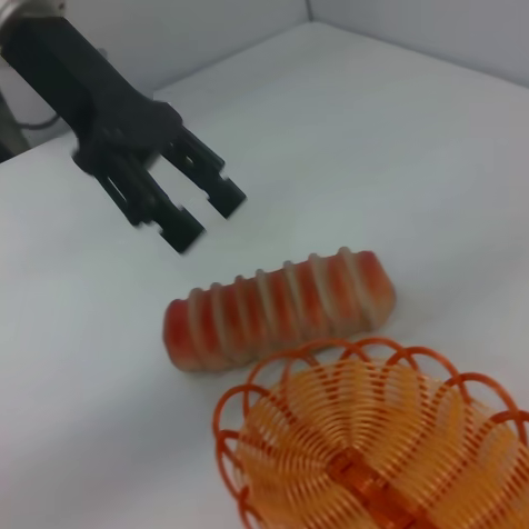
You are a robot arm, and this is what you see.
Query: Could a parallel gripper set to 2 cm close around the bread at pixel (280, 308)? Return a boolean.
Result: false
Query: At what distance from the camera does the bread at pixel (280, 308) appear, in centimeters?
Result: That's 46.3 cm.
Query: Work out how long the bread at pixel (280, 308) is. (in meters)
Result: 0.164 m end to end.
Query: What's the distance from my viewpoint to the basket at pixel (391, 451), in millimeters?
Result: Somewhere near 382 mm.
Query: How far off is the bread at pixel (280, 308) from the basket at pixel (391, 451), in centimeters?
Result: ~12.4 cm
